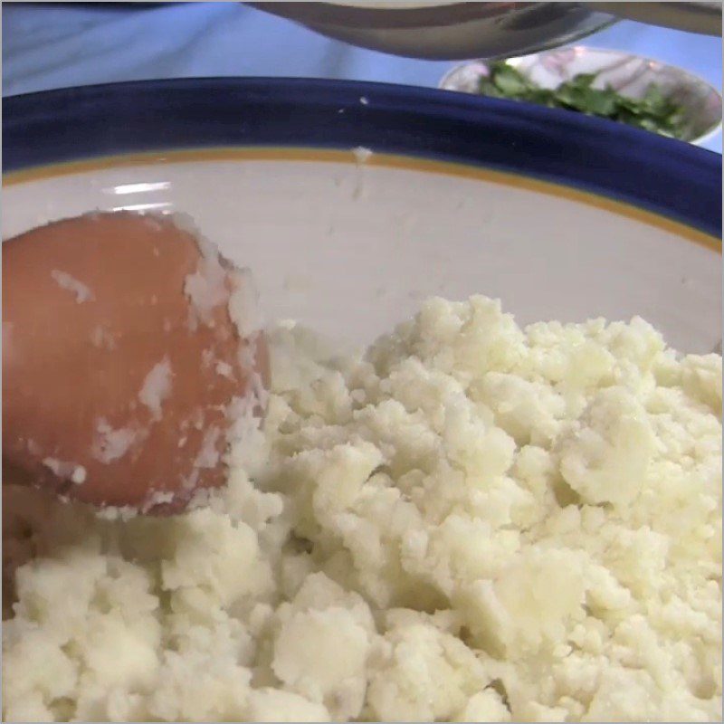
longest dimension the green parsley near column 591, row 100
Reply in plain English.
It comes to about 80mm.
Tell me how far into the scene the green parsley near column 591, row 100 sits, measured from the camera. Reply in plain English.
Depth: 502mm.
